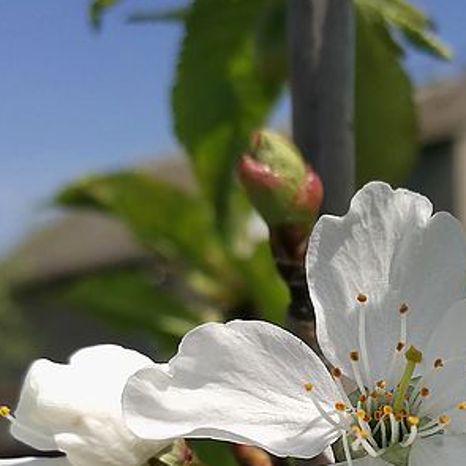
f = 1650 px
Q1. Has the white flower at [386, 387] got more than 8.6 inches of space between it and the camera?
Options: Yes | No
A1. No

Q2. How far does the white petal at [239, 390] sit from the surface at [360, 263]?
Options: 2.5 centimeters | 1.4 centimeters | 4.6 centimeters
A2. 1.4 centimeters

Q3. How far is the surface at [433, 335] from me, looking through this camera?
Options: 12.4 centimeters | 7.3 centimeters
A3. 12.4 centimeters

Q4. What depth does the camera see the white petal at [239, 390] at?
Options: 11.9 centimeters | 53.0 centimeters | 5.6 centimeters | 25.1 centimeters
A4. 11.9 centimeters

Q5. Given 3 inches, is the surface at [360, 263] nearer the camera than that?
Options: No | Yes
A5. No

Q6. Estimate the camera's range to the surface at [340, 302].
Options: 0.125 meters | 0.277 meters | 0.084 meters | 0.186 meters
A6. 0.125 meters

